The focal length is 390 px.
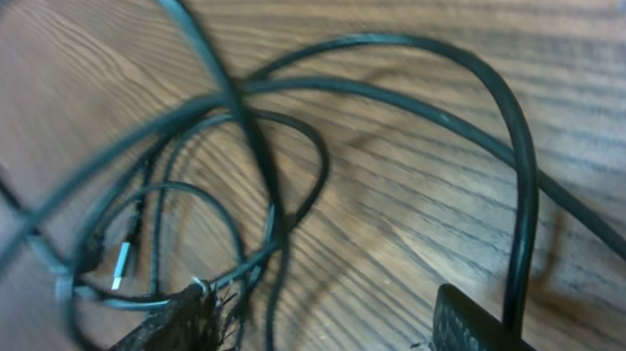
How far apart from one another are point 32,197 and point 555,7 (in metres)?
0.42

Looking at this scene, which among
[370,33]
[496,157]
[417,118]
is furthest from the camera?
[370,33]

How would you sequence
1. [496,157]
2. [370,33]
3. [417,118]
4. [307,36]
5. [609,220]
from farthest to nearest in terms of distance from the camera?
1. [307,36]
2. [370,33]
3. [417,118]
4. [496,157]
5. [609,220]

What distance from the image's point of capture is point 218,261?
20.7 cm

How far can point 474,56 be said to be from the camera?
145 millimetres

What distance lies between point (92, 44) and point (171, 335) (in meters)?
0.36

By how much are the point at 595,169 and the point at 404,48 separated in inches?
3.36

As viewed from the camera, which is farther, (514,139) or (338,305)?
(338,305)

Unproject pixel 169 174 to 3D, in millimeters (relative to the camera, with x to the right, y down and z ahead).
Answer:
(-88, -1, 247)

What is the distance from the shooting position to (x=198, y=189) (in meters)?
0.22

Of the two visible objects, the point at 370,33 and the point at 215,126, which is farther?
the point at 215,126

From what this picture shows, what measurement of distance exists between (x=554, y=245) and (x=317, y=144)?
0.10 meters

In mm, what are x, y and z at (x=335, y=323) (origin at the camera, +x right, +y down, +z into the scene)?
(9, 60, 161)

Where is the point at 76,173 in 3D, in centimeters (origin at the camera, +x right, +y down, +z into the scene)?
(-18.8, -0.2, 32.0)

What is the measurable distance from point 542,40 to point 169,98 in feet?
0.72

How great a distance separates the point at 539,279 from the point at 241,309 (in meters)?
0.13

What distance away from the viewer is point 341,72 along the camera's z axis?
0.593ft

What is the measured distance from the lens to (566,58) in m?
0.13

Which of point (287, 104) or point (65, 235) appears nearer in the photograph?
point (287, 104)

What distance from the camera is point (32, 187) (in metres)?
0.37

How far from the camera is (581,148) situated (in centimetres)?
11.9

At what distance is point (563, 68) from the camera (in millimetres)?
126

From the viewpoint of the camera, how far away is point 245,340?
0.616 feet
